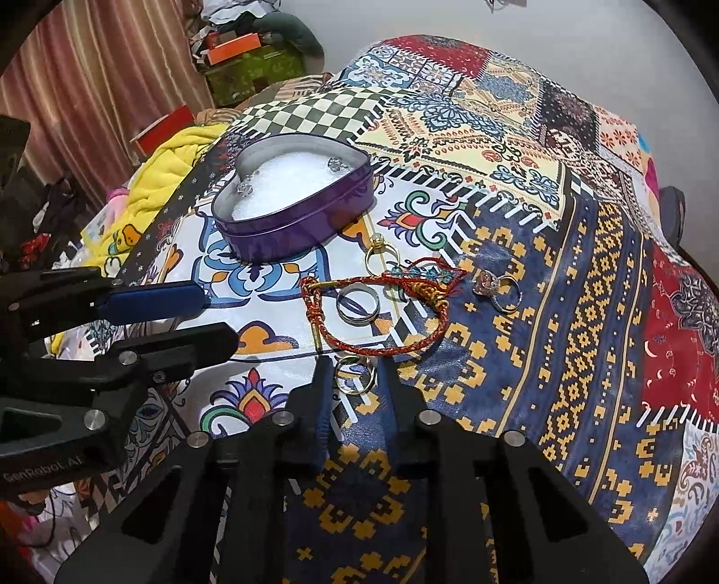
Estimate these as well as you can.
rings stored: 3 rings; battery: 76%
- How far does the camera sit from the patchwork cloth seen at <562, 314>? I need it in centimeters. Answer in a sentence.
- The depth is 13 centimeters.
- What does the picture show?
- A black gripper reaches toward rings and a red braided bracelet on a colorful patchwork-patterned cloth, with an open purple tin nearby.
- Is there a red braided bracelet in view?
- Yes, there is.
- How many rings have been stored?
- 3 rings
